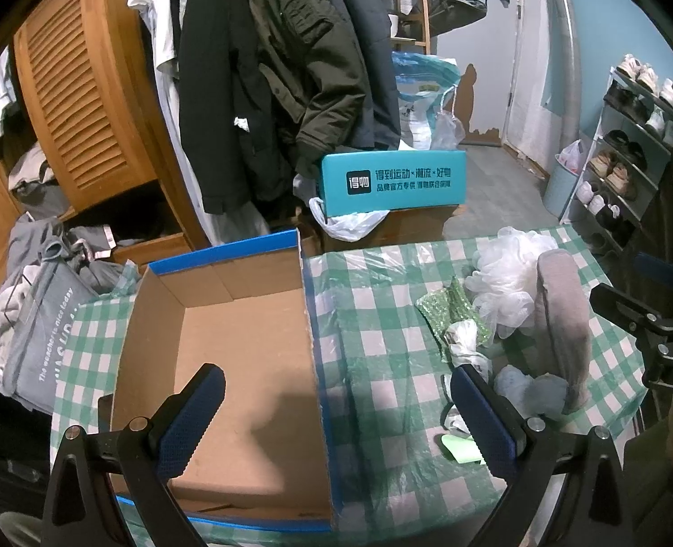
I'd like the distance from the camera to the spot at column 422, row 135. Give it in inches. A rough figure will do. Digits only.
22

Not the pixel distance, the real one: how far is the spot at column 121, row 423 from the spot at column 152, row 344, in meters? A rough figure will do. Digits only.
0.12

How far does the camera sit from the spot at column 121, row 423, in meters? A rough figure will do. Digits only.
0.19

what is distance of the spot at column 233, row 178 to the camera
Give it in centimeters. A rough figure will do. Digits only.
55

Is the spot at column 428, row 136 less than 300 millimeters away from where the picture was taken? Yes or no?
no

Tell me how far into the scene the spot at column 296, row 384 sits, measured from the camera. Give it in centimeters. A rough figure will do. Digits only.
31

